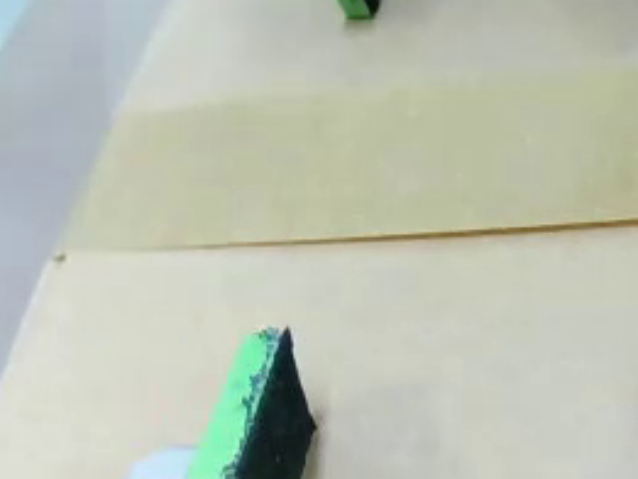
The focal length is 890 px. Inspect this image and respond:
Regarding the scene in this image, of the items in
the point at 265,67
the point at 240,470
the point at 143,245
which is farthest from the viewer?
the point at 265,67

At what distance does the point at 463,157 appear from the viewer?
7.74 inches

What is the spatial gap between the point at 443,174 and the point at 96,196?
0.088 metres

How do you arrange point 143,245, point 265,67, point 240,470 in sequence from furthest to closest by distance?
point 265,67 > point 143,245 > point 240,470

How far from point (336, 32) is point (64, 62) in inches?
11.08

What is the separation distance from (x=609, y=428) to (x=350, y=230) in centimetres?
7.2

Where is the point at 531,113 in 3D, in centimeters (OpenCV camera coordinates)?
(4.9, -2.9, 20.0)

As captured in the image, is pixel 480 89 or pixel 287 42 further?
pixel 287 42

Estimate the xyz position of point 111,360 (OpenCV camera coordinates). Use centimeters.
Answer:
(-4.4, 2.6, 18.6)

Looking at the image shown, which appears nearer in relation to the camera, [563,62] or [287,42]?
[563,62]

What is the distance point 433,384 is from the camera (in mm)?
162

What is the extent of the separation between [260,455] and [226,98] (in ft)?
0.428

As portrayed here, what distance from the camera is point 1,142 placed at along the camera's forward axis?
1.470 feet

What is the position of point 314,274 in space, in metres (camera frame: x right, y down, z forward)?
(-0.001, 0.007, 0.187)

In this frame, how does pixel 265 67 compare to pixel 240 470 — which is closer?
pixel 240 470

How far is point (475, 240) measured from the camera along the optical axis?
7.11 inches

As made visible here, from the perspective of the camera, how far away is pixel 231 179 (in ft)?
0.697

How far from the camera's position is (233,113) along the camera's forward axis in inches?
9.01

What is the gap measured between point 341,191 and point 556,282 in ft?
0.181

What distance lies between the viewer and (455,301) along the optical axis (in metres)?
0.173

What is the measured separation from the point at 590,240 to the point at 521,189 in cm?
2.1

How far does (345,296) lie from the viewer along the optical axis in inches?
7.13

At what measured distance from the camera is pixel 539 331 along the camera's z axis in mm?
163
